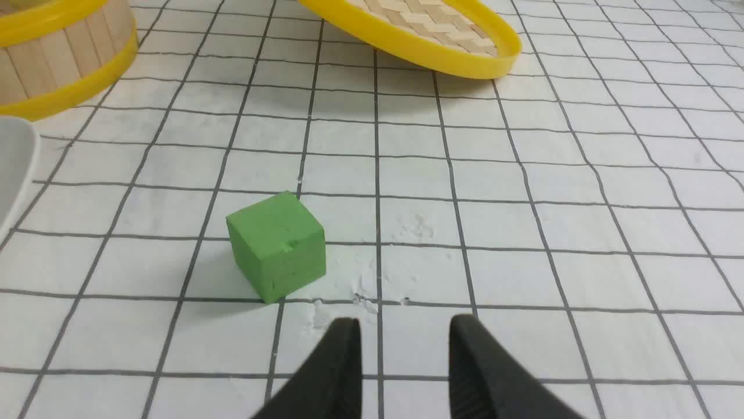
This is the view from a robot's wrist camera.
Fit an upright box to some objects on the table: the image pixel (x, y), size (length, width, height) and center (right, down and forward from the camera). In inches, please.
1. green cube: [278, 244]; [1.4, 1.3, 1.4]; [-1.8, 0.8, 10.2] in

